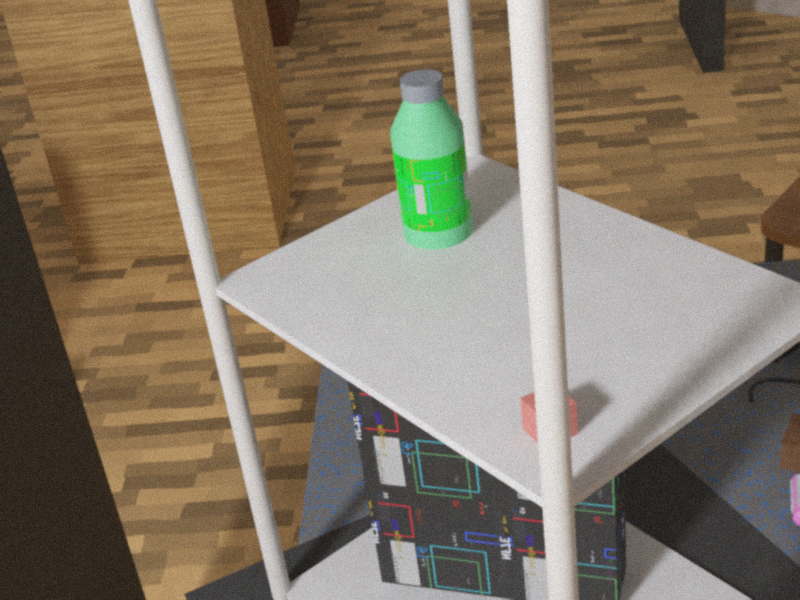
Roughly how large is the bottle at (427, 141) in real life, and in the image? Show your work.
True size ≈ 13.2 cm
Endpoints: (419, 70), (441, 248)
Size in pixels = √((441 − 419)² + (248 − 70)²) = 179 px
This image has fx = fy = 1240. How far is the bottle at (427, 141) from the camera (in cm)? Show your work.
Distance = focal length × true size ÷ size in pixels = 1240 × 13.2 ÷ 179 = 91.4 cm
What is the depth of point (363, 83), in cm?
369.7
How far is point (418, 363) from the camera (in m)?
0.801
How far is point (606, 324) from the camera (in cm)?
81.4
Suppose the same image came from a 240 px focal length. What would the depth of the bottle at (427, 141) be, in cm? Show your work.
Distance = focal length × true size ÷ size in pixels = 240 × 13.2 ÷ 179 = 17.7 cm
